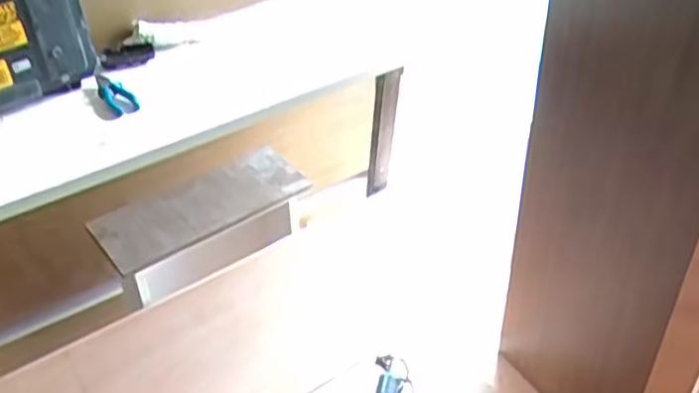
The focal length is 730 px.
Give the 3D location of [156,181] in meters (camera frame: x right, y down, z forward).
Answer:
(-0.414, -0.033, 1.567)

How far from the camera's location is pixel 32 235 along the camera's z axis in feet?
5.246

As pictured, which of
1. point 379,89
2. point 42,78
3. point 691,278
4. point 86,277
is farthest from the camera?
point 86,277

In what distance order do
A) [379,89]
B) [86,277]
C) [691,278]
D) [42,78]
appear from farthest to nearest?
[86,277]
[379,89]
[42,78]
[691,278]

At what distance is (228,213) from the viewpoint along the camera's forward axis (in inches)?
63.23

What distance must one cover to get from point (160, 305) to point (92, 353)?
6.44 inches

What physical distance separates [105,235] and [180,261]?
0.166 metres

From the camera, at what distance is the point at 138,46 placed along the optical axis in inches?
58.13

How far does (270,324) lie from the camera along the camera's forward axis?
1.769 m

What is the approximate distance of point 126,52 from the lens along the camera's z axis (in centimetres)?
147.4

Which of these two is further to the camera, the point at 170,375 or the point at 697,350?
the point at 170,375

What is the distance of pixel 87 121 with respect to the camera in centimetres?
136.5

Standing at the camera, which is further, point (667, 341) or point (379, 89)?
point (379, 89)

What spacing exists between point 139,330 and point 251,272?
0.266m

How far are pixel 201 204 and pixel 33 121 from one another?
39.3cm

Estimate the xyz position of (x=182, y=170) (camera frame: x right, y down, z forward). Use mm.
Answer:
(-364, -57, 1593)

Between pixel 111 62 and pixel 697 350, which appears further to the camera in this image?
pixel 111 62

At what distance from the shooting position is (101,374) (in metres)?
1.522

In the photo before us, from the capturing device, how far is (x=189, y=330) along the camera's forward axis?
1.595 meters

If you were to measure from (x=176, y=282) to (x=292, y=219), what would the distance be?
0.303 meters

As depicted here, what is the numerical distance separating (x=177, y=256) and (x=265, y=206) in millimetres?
219

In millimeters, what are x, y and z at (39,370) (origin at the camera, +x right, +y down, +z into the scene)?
(-618, 347, 1456)

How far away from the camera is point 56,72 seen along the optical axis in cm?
136.6
